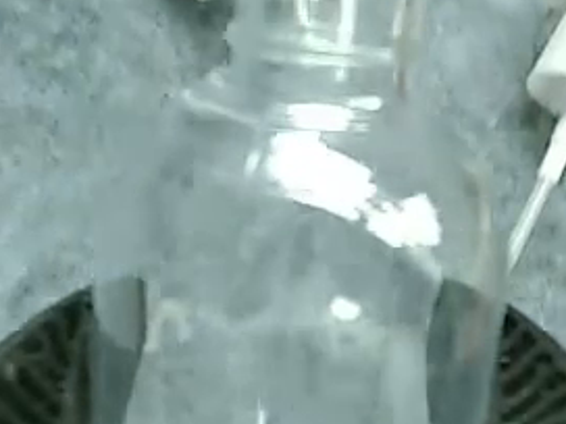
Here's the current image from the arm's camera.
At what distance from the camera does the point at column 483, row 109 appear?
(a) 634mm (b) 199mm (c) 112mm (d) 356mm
b
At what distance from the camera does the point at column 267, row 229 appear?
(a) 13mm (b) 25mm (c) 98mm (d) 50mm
c
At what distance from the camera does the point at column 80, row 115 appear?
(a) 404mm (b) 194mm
b
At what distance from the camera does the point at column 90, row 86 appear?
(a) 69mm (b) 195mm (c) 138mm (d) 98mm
b
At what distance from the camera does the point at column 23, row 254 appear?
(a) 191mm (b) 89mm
a
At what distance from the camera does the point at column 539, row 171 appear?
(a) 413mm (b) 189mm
b
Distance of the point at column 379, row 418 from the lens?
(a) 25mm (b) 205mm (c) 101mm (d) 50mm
c
